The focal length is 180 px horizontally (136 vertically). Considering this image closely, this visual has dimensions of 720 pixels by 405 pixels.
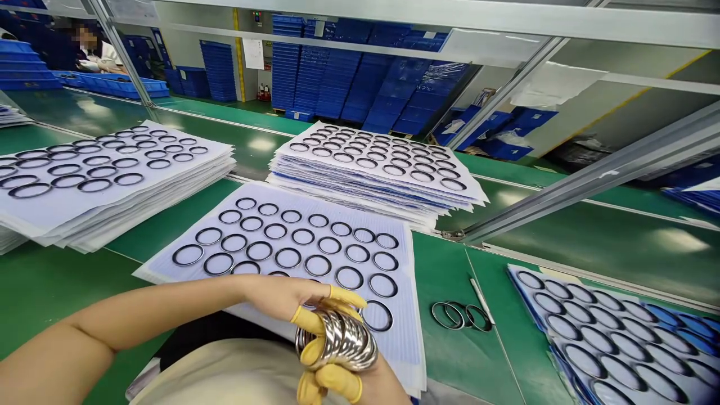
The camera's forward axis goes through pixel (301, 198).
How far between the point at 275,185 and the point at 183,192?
0.952 ft

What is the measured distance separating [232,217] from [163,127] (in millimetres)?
601

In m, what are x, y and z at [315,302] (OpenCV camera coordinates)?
(0.018, 0.174, 0.224)

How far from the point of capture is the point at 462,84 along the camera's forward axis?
121.52 inches

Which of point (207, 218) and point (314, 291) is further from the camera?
point (207, 218)

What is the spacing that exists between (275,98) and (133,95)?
8.826 ft

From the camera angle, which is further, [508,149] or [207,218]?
[508,149]

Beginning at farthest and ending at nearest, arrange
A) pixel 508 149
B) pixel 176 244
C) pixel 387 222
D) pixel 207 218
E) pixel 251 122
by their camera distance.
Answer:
pixel 508 149 → pixel 251 122 → pixel 387 222 → pixel 207 218 → pixel 176 244

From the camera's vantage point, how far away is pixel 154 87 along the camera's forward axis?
138.6 cm

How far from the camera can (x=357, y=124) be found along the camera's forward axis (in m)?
3.702

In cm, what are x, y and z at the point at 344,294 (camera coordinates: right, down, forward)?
(5.1, 15.0, 20.9)

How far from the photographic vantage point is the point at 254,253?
37.5cm

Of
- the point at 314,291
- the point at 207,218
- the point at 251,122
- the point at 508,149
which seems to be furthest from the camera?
the point at 508,149

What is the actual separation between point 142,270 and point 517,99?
1.339 meters

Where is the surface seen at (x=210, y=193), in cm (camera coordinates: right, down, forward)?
(-32.7, -2.3, 64.2)

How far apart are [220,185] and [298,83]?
4.073m

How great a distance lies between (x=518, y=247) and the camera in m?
0.638

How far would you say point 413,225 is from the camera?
53.5 cm

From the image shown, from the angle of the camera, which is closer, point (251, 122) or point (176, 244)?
point (176, 244)

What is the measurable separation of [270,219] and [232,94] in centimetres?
521.8

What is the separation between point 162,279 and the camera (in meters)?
0.322

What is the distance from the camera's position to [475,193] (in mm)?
406

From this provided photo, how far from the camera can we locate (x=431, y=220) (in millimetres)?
520
